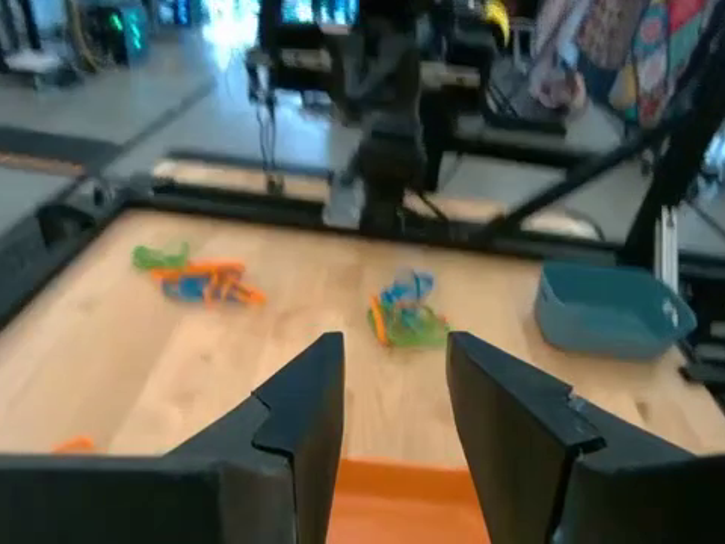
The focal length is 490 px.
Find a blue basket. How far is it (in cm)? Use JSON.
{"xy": [610, 315], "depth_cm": 59.9}
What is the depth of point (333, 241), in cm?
68.3
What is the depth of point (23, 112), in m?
3.316
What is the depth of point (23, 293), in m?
0.505
